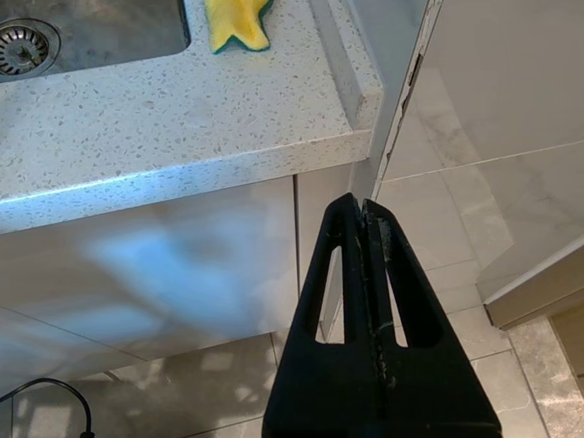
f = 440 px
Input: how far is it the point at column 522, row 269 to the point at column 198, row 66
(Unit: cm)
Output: They're about 64.7 cm apart.
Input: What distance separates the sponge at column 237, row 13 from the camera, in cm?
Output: That's 32.0 cm.
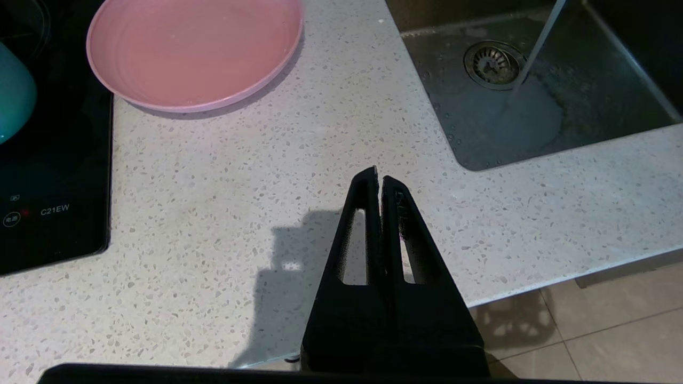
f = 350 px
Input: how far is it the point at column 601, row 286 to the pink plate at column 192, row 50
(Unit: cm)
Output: They're about 119.7 cm apart.
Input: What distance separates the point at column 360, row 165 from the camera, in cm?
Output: That's 28.6 cm.
